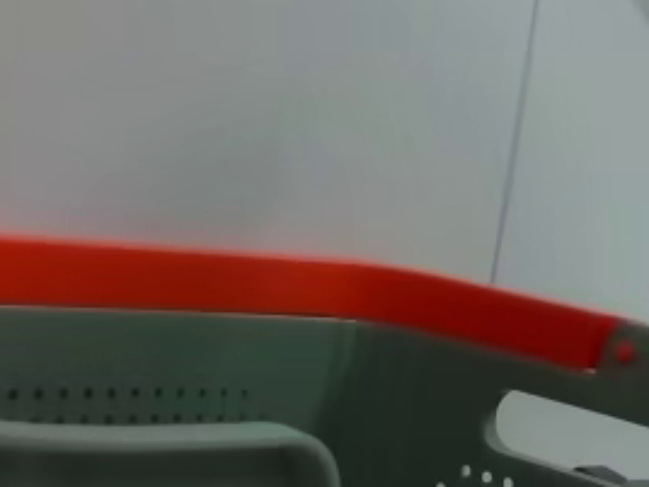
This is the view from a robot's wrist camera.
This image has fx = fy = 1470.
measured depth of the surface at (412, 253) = 26.0 in
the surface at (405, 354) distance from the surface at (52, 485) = 15.1 in
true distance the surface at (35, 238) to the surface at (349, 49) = 6.4 in
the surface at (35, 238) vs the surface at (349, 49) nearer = The surface at (35, 238)
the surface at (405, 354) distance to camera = 24.0 in
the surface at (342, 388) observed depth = 24.2 in
